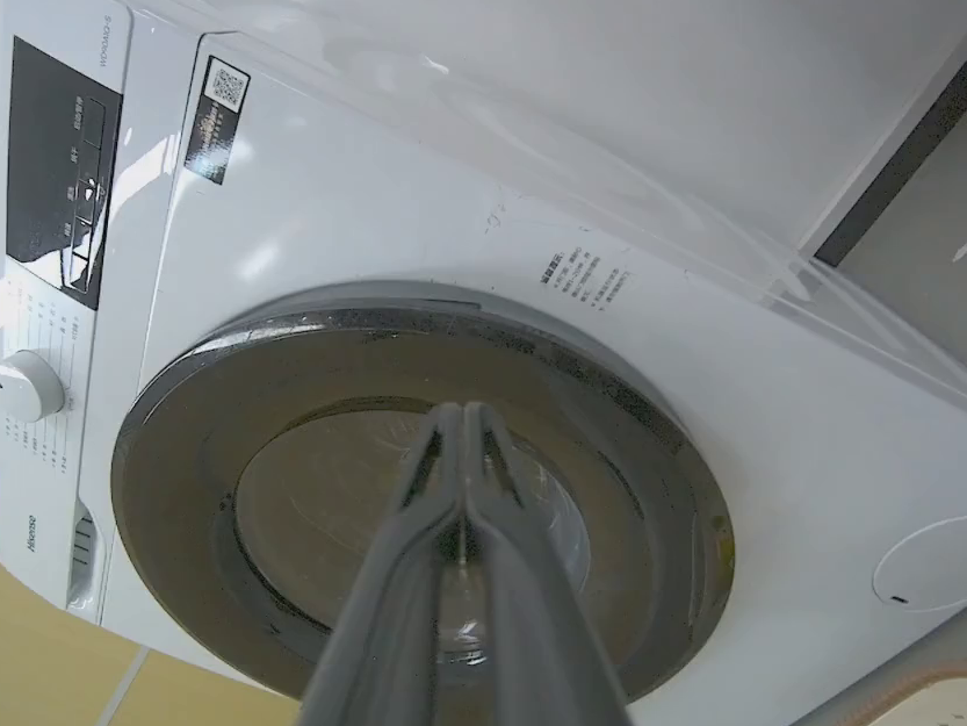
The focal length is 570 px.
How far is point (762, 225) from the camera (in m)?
0.795
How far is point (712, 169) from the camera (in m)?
0.763
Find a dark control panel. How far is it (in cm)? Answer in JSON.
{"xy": [62, 167], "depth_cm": 35.5}
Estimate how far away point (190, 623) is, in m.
0.518
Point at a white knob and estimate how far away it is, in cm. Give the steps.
Position in the image: (26, 387)
Endpoints: (14, 354), (42, 417)
Size in the image = √((42 - 14)² + (417 - 354)²) = 69 px
Real size ≈ 5.2 cm
Depth = focal length × real size / size in the image = 570 × 5.2 / 69 = 43.0 cm
